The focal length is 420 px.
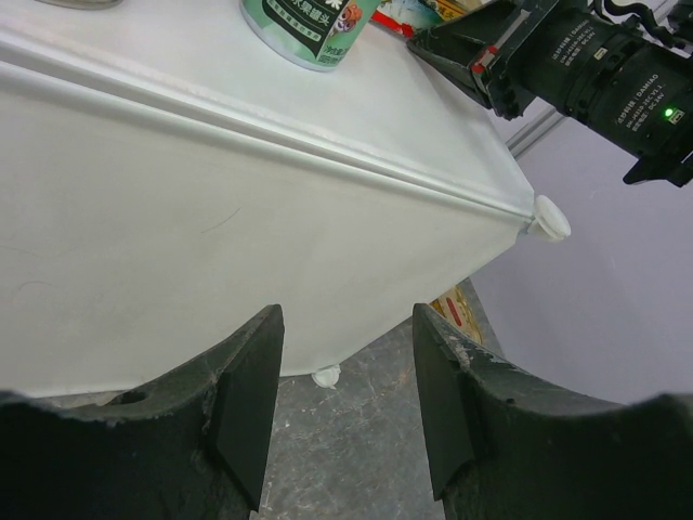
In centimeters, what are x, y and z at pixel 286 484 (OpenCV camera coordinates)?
(-6.4, 21.8, 40.5)

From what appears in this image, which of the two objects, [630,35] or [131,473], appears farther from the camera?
[630,35]

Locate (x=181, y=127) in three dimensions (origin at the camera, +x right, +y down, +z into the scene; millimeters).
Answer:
(-62, -48, 152)

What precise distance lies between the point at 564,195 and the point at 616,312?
0.707 feet

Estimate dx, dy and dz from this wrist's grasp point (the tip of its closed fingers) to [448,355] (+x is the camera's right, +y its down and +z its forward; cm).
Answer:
(2.4, 0.3, -5.4)

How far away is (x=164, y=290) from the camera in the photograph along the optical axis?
0.796 feet

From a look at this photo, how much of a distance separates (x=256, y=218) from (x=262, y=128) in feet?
0.175

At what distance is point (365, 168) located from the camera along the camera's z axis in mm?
205

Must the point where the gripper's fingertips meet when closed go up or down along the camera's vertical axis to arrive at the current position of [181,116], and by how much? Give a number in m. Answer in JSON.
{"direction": "up", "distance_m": 0.070}

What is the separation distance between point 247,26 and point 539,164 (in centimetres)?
69.0

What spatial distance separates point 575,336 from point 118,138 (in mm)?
736

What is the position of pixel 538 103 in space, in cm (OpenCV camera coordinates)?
(33.4, -28.1, 75.5)

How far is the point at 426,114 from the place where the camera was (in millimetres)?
290

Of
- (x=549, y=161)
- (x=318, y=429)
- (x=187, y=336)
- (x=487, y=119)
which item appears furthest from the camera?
(x=549, y=161)

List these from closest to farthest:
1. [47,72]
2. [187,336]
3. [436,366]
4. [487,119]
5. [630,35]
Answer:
[436,366]
[47,72]
[630,35]
[187,336]
[487,119]

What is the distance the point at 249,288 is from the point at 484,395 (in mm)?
215

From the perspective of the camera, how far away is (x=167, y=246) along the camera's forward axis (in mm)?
208

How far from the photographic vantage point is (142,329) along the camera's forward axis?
0.909 ft

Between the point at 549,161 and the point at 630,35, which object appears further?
the point at 549,161

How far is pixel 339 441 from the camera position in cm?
46.5

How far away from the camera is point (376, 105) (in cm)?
25.3

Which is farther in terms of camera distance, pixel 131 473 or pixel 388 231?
pixel 388 231

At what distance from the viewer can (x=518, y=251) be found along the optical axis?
79.2 cm

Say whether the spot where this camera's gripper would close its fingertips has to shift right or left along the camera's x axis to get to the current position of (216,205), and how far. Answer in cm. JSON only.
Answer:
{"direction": "left", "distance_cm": 6.0}

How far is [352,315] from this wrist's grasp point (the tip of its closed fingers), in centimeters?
21.3

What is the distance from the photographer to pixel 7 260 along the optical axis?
185 millimetres

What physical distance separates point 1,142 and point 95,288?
10.3 centimetres
